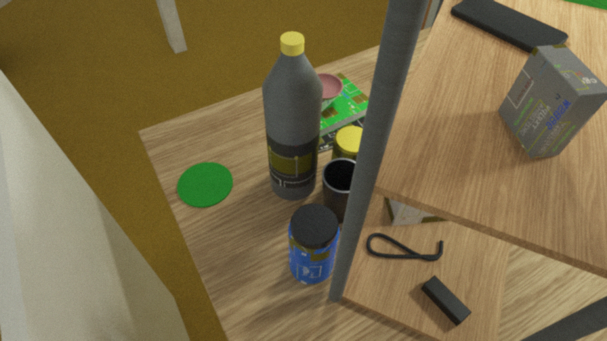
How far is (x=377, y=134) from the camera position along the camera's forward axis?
279 millimetres

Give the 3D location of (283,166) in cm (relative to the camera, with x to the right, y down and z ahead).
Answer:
(-3.3, -0.6, 61.7)

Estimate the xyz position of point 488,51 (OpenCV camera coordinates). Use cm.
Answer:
(23.2, -14.9, 47.0)

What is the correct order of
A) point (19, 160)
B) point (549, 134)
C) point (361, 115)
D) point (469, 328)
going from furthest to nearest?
point (361, 115), point (469, 328), point (19, 160), point (549, 134)

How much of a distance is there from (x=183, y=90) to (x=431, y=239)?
1871 millimetres

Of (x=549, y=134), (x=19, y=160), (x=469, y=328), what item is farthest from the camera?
(x=469, y=328)

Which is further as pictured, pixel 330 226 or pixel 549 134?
pixel 330 226

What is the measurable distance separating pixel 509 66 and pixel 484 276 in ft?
1.092

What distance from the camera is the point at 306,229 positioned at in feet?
1.645

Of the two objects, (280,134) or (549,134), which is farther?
(280,134)

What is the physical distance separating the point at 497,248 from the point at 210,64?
2066 mm

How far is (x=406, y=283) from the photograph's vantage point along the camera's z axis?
0.591m

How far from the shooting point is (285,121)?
53.1 cm

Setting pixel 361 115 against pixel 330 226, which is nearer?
pixel 330 226

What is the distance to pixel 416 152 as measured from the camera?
0.366m

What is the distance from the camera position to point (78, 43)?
2.421m

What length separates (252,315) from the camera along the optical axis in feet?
1.862

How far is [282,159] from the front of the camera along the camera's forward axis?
60.2 centimetres

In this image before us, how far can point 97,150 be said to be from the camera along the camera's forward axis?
6.162ft

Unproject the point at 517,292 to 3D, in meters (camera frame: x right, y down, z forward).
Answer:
(0.340, 0.195, 0.596)

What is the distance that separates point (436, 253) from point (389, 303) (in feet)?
0.401

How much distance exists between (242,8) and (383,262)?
2552 millimetres

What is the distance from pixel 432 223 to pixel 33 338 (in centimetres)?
57.1
